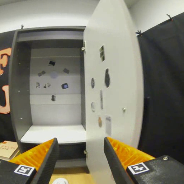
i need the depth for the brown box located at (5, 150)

Approximately 52.9 cm.

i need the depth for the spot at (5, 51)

Approximately 81.0 cm.

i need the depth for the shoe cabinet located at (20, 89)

Approximately 53.0 cm.

